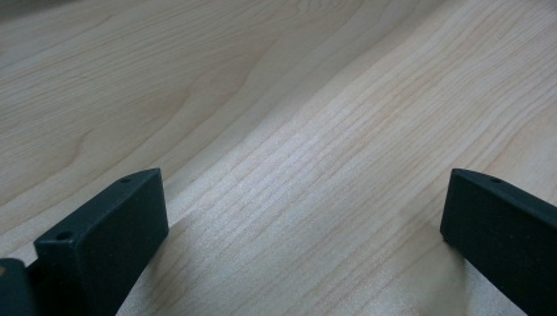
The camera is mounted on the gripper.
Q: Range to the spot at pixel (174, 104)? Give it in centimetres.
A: Around 15.2cm.
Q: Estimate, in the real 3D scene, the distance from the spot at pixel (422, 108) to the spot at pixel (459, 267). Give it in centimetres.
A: Close to 9.0cm.
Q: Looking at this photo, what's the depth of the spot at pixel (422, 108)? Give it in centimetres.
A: About 15.2cm from the camera.
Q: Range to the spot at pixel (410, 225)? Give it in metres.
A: 0.113m or so.
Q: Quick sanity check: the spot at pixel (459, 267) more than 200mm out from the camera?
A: no
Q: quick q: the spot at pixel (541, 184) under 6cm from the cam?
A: no
